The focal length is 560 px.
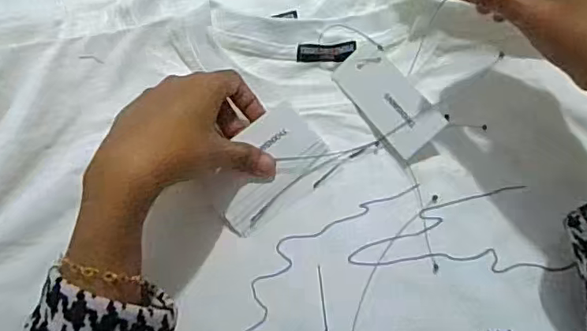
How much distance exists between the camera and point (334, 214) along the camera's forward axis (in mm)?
391

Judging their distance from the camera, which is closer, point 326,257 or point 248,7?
point 326,257

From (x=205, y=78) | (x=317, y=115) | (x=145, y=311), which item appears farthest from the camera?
(x=317, y=115)

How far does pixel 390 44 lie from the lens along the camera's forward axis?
0.418 m

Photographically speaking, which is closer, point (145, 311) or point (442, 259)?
point (145, 311)

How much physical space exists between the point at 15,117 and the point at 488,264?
1.123ft

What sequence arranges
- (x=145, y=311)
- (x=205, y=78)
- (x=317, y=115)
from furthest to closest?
(x=317, y=115) → (x=205, y=78) → (x=145, y=311)

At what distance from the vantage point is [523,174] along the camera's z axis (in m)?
0.391

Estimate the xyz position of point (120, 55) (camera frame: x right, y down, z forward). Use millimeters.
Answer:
(-134, -85, 429)

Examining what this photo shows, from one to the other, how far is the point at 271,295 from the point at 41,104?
215mm

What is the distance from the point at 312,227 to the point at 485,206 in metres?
0.122

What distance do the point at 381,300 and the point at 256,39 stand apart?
0.706 ft

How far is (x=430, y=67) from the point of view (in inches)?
16.67

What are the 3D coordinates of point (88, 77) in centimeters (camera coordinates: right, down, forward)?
(-15.5, -6.7, 42.0)

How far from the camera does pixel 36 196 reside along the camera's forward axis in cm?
38.7

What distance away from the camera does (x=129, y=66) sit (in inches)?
16.90

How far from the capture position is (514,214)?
15.20 inches

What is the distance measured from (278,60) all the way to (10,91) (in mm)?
194

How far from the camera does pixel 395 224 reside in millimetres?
383

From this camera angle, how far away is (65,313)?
0.296 m

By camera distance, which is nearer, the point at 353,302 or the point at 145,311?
the point at 145,311

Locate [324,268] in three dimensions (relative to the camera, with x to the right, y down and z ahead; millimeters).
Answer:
(21, 70, 376)

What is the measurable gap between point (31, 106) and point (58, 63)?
1.55 inches
